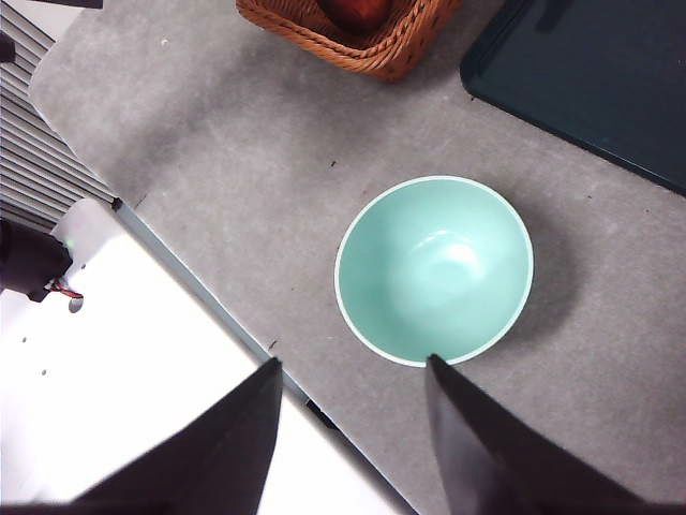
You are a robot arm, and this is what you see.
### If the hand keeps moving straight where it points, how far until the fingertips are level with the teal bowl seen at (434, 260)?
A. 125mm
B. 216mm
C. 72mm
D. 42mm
B

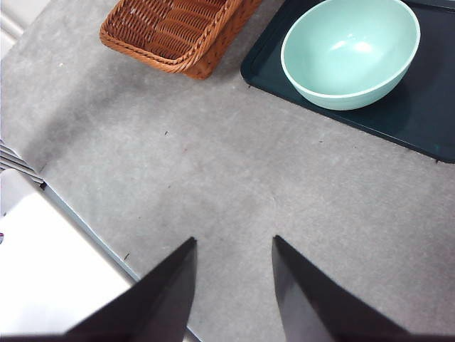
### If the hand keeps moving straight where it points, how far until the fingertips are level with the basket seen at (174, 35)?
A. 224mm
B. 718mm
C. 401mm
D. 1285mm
C

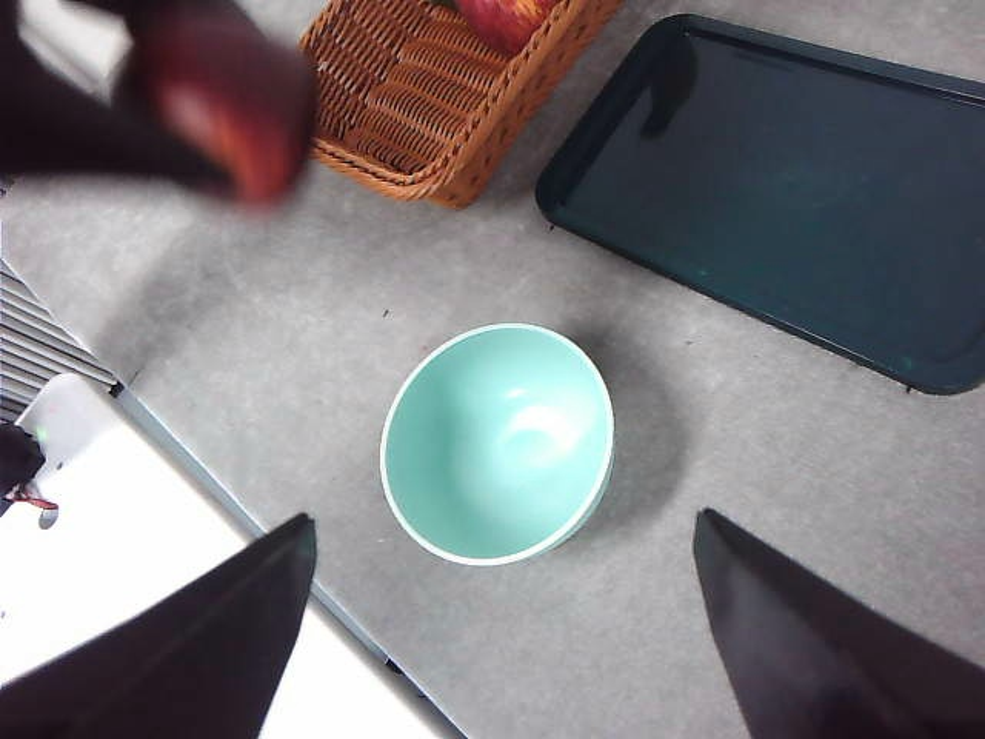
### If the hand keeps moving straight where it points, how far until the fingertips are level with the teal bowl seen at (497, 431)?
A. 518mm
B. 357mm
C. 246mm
C

